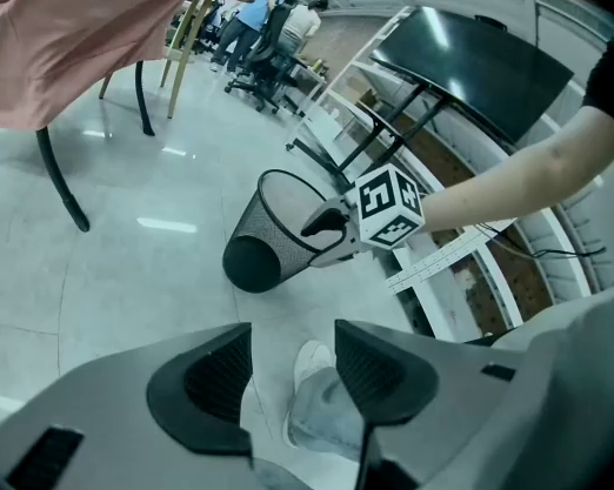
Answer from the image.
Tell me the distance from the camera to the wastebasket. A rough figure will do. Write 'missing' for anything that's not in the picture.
307 mm

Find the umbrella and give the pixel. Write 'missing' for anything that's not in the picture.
missing

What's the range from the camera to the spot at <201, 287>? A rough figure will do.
391 mm

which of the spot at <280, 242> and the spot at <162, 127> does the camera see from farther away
the spot at <162, 127>

